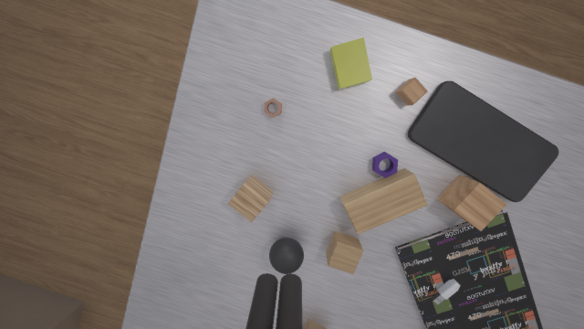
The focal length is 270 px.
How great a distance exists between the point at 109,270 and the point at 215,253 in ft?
4.427

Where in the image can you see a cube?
(411, 91)

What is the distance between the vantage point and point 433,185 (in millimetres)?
328

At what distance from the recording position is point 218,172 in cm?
33.9

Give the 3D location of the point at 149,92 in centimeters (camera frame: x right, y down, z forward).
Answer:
(-62.4, -31.3, 117.8)

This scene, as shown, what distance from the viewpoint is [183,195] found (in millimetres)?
347

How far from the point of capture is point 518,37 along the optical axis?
3.492 ft

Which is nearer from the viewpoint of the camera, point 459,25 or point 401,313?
point 401,313

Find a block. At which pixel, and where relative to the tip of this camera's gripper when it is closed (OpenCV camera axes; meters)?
[251,198], offset (-0.040, -0.020, 0.172)

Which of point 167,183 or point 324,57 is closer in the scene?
point 324,57

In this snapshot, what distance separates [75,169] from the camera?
49.68 inches

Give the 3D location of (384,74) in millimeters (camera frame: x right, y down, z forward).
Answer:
(105, -102, 307)

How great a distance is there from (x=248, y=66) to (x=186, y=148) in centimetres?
12.6

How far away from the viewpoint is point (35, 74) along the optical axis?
118.8 centimetres

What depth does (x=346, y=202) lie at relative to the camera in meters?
0.308

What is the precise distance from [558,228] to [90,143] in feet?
5.089

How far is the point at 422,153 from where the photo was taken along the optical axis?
322mm

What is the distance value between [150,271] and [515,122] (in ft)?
1.606

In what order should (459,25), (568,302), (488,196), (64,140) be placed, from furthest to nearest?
1. (64,140)
2. (459,25)
3. (568,302)
4. (488,196)

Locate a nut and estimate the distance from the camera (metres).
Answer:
(267, 111), 0.311 metres

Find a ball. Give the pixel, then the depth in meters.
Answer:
(286, 255), 0.311 meters
